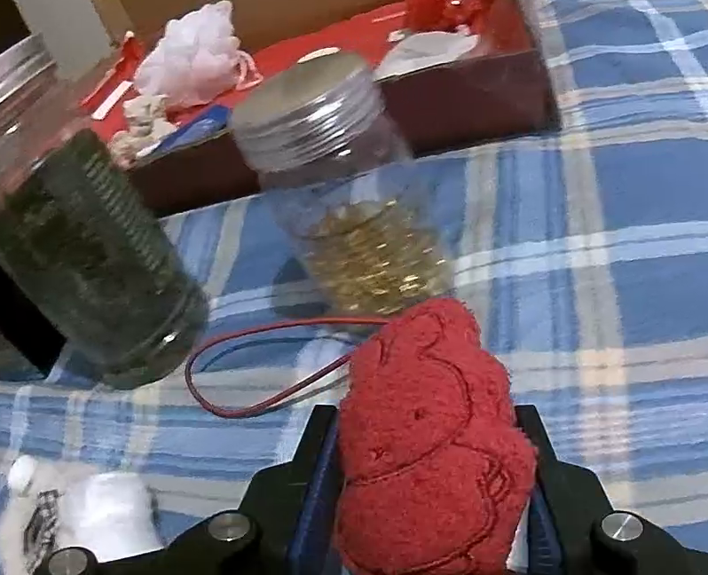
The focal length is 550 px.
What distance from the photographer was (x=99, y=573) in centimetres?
7.0

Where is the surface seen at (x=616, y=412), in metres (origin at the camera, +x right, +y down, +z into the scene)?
(0.063, 0.031, 0.120)

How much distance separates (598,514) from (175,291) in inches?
6.48

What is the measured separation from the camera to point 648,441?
111 mm

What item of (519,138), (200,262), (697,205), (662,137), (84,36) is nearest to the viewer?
(697,205)

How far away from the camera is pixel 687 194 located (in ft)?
0.523

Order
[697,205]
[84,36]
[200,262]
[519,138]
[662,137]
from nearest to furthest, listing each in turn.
[697,205] < [662,137] < [519,138] < [200,262] < [84,36]

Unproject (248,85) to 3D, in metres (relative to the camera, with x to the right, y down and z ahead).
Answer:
(-0.081, -0.150, 0.387)

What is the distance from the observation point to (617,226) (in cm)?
16.2

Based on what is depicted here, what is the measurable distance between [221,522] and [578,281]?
0.121 m

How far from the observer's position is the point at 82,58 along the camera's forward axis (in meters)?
1.531

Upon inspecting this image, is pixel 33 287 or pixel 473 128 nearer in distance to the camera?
pixel 33 287

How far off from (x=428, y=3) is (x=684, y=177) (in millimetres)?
223

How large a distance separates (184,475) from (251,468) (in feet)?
0.084

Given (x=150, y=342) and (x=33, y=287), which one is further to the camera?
(x=150, y=342)

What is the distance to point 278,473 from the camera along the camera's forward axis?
0.307 feet

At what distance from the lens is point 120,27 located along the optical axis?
1.495 feet

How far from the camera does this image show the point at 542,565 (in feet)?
0.249

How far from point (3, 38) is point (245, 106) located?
5.892ft

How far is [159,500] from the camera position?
158mm

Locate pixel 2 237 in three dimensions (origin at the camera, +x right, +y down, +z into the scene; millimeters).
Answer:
(-117, -16, 154)

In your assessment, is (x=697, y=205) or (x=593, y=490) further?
(x=697, y=205)

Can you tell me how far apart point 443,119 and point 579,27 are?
0.466 feet
